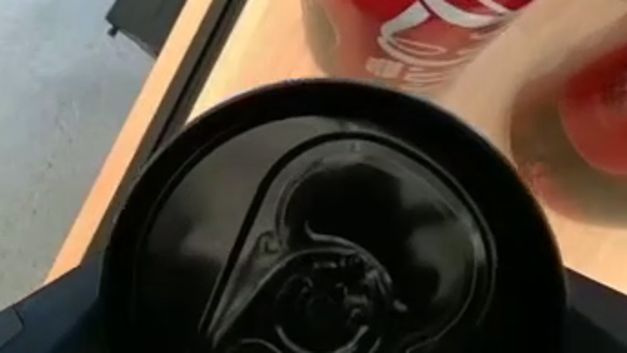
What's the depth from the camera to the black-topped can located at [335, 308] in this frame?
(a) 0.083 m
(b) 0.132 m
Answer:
a
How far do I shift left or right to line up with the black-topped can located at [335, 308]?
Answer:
right by 0.005 m
